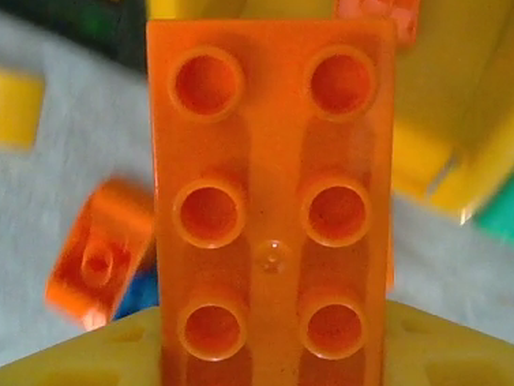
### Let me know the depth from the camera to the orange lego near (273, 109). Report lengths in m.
0.066 metres

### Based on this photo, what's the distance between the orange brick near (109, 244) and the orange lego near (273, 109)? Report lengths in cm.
16.5 centimetres

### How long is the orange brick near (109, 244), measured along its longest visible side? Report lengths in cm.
5.7 centimetres

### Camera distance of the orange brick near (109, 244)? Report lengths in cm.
21.1 centimetres

